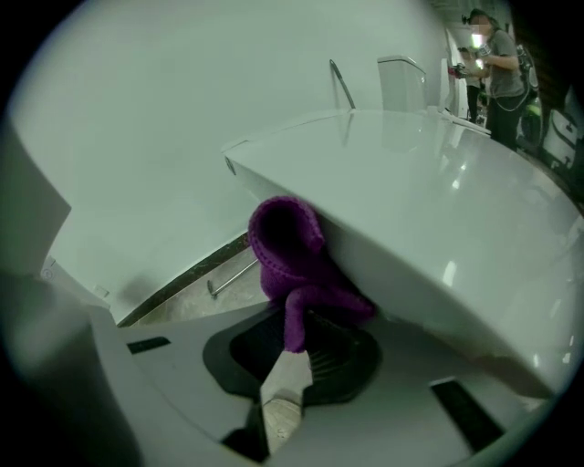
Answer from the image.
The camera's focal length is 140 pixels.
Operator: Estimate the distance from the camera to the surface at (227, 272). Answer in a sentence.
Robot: I'd estimate 71.1 cm.
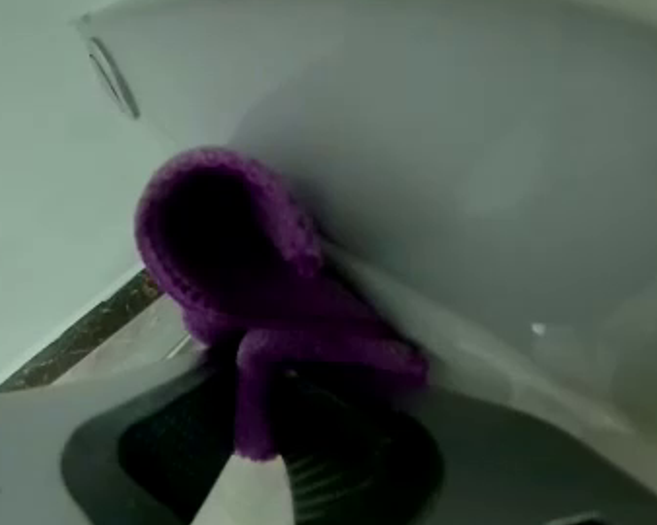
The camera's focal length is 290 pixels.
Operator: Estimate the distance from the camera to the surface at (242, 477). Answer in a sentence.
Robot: I'd estimate 40.7 cm.
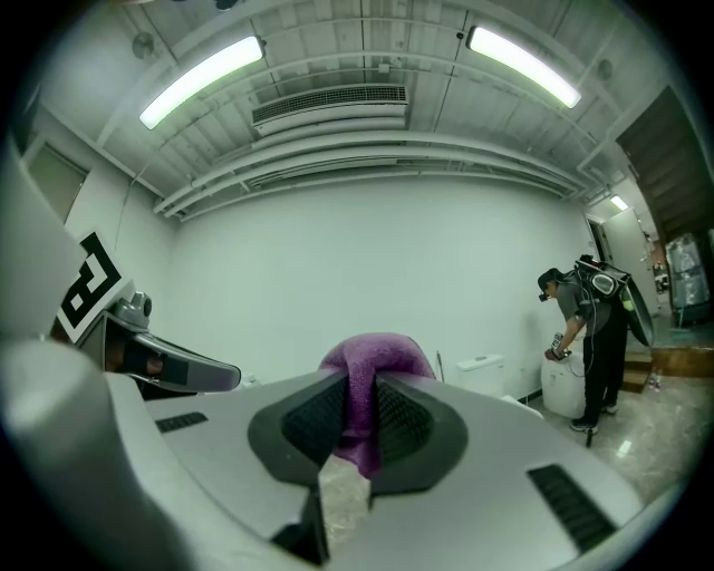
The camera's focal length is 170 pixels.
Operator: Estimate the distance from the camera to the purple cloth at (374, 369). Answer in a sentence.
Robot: I'd estimate 10.1 cm.
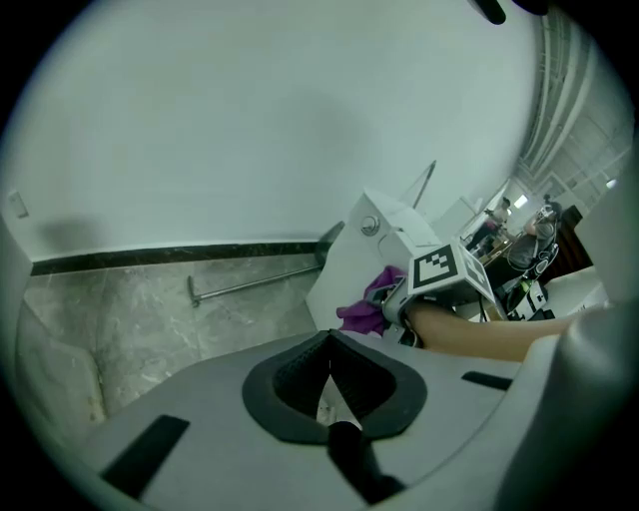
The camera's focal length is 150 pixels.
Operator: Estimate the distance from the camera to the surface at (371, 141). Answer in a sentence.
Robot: I'd estimate 48.2 cm.
